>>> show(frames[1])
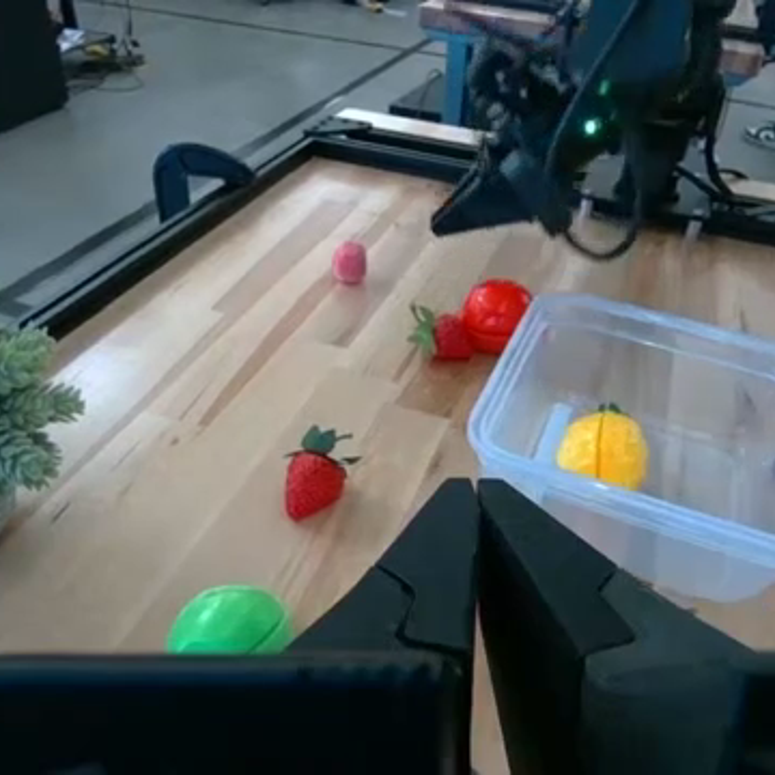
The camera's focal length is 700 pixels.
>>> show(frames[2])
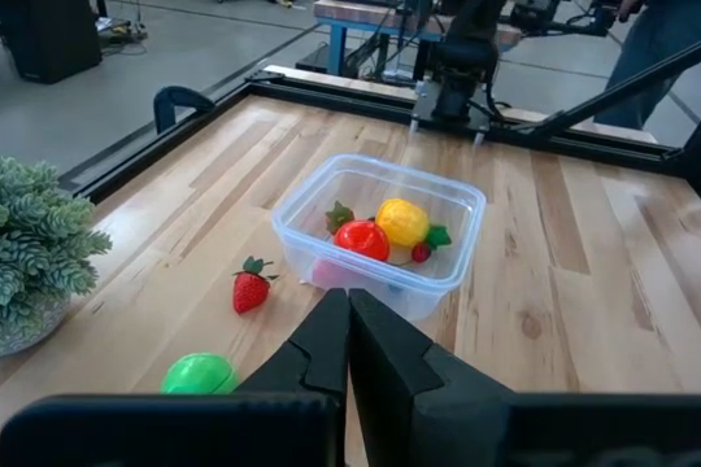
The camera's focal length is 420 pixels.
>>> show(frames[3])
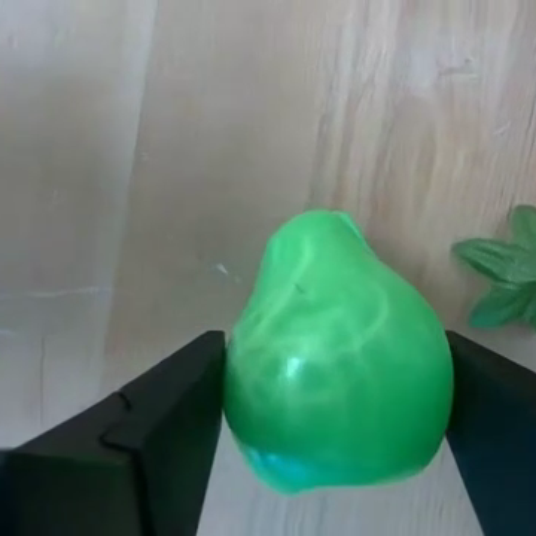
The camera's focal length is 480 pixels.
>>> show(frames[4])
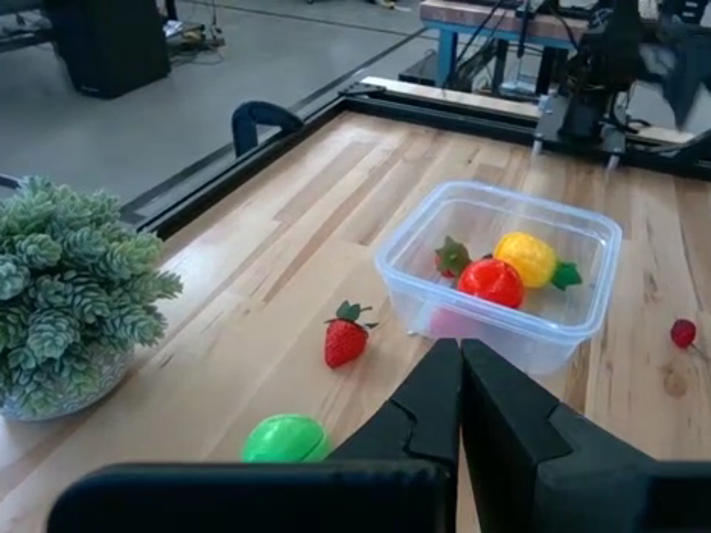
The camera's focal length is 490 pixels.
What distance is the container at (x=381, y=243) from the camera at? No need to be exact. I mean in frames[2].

39 cm or so.

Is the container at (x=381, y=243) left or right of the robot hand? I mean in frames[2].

Right for the container at (x=381, y=243).

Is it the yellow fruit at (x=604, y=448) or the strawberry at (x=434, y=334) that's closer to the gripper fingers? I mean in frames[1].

Closest is the yellow fruit.

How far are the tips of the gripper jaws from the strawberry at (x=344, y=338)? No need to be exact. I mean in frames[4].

About 27 cm straight-line.

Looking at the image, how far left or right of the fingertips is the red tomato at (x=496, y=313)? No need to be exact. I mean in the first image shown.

Estimate: 4 cm right.

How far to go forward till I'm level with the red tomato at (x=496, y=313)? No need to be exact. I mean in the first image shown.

38 cm more.

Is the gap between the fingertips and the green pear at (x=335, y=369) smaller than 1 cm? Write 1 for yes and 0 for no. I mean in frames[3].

0

